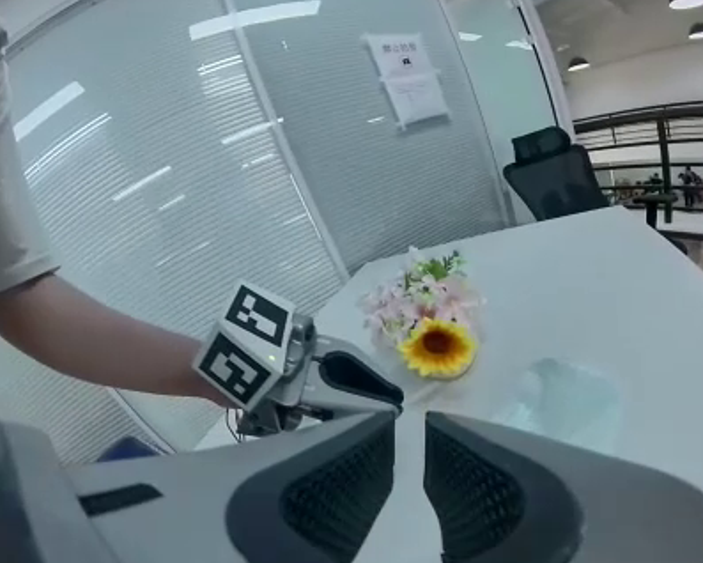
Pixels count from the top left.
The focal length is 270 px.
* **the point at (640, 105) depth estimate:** 2394 millimeters
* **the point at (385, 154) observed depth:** 1130 millimeters
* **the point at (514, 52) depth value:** 1280 millimeters
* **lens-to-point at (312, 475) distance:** 65 millimeters
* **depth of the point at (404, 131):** 1136 millimeters
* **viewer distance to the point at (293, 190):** 1030 millimeters
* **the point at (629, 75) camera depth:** 2338 millimeters
